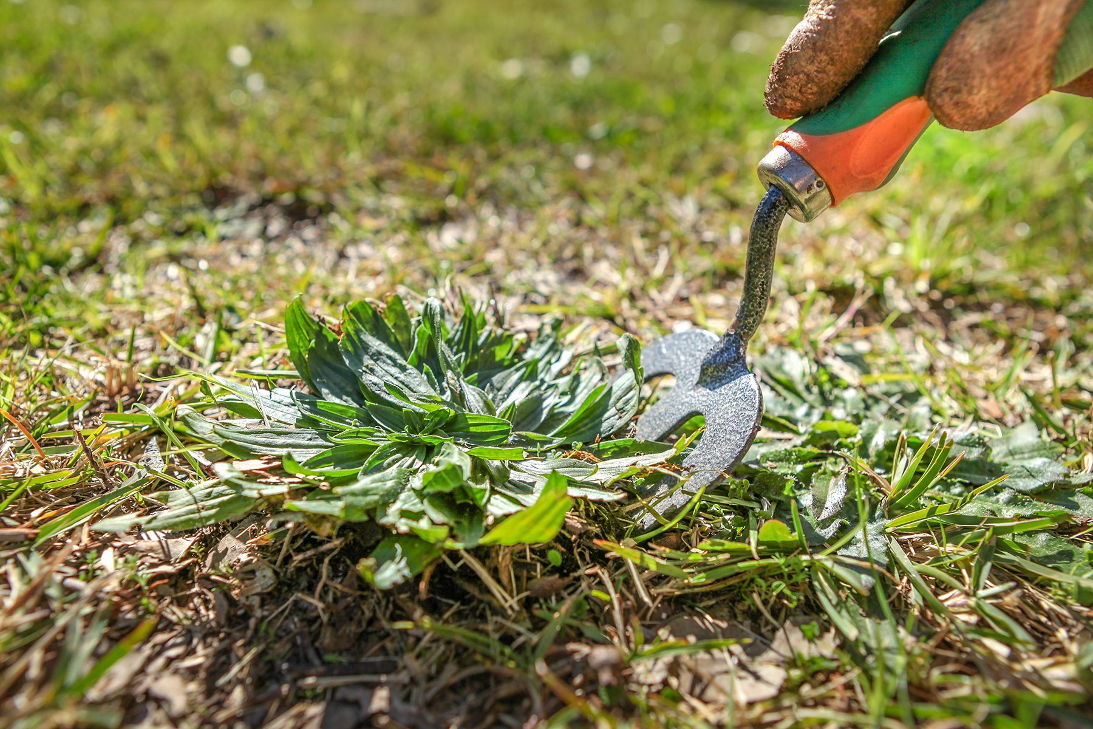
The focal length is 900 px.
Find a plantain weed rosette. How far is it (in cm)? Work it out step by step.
Pixel: (416, 432)
Edge pixels: (102, 523), (674, 449)
Size in the image = √((674 − 102)² + (523 − 449)²) = 577 px
Physical size ≈ 17.4 cm
Depth = focal length × physical size ÷ size in the image = 900 × 17.4 ÷ 577 = 27.1 cm
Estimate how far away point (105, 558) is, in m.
0.247
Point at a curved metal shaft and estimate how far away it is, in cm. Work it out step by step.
Pixel: (759, 262)
Edge pixels: (743, 341), (775, 187)
Size in the image = √((775 − 743)² + (341 − 187)²) = 157 px
Physical size ≈ 4.8 cm
Depth = focal length × physical size ÷ size in the image = 900 × 4.8 ÷ 157 = 27.5 cm
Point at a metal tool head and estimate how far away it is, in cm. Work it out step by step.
Pixel: (714, 377)
Edge pixels: (648, 528), (779, 190)
Size in the image = √((779 − 648)² + (528 − 190)²) = 362 px
Physical size ≈ 11.2 cm
Depth = focal length × physical size ÷ size in the image = 900 × 11.2 ÷ 362 = 27.8 cm
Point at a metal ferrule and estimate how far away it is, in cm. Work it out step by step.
Pixel: (795, 183)
Edge pixels: (767, 153), (821, 212)
Size in the image = √((821 − 767)² + (212 − 153)²) = 80 px
Physical size ≈ 2.2 cm
Depth = focal length × physical size ÷ size in the image = 900 × 2.2 ÷ 80 = 24.8 cm
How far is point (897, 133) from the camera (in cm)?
24.9
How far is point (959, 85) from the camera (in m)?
0.232
